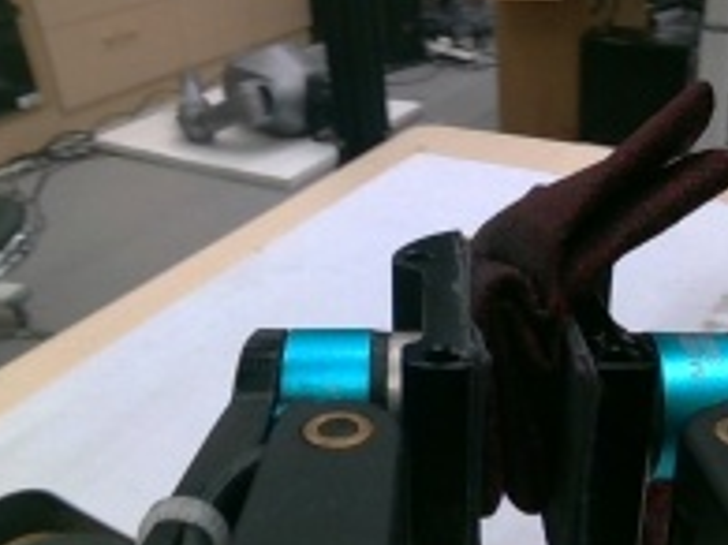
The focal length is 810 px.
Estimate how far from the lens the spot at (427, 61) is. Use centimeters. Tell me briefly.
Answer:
In this image, the depth of the spot at (427, 61) is roughly 339.5 cm.
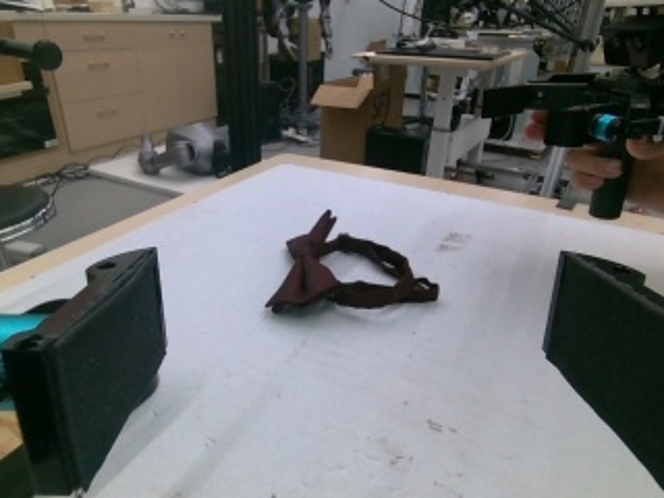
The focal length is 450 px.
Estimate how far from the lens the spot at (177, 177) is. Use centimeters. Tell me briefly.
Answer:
In this image, the depth of the spot at (177, 177) is roughly 243.6 cm.
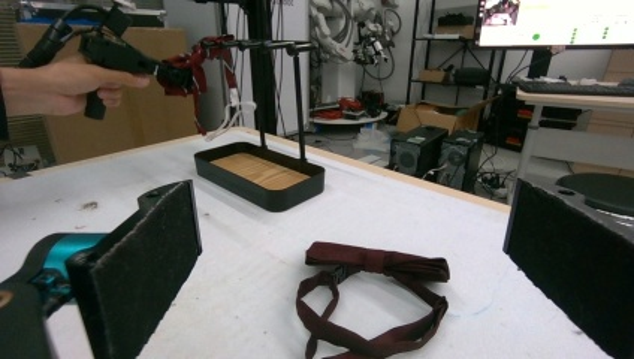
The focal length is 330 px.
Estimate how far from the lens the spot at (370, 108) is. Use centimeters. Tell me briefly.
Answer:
In this image, the depth of the spot at (370, 108) is roughly 314.6 cm.
